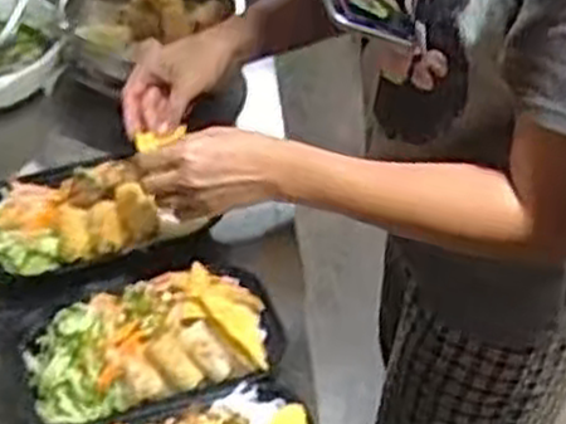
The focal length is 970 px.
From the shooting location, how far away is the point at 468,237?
74.4cm

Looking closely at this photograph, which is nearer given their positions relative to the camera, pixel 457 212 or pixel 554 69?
pixel 554 69

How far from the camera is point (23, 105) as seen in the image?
3.527 ft

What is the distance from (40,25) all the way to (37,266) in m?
0.370

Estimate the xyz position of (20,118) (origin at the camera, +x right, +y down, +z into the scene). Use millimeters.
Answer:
(-280, -99, 1084)

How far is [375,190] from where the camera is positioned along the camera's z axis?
772 millimetres

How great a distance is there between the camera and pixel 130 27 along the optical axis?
111.1cm

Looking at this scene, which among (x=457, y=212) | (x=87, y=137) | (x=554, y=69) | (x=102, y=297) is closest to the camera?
(x=554, y=69)

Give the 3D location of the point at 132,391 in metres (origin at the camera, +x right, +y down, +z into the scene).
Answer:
(-0.118, 0.142, 0.774)

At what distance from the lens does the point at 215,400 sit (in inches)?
30.24

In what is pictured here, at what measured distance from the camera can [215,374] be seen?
31.23 inches

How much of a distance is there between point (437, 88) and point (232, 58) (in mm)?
239

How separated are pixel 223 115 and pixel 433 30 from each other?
466 mm

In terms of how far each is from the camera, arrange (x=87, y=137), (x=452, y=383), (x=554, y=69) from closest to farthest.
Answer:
(x=554, y=69) < (x=452, y=383) < (x=87, y=137)

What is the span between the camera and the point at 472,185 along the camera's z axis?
2.422ft

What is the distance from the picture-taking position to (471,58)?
2.324 feet

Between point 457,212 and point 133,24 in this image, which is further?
point 133,24

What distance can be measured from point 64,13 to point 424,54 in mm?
530

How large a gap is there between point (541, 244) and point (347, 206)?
6.27 inches

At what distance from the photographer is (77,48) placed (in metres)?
1.053

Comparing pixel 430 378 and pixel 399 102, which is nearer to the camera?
pixel 399 102

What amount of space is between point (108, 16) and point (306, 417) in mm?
562

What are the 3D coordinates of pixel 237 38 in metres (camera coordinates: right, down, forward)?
(-0.041, -0.159, 0.912)
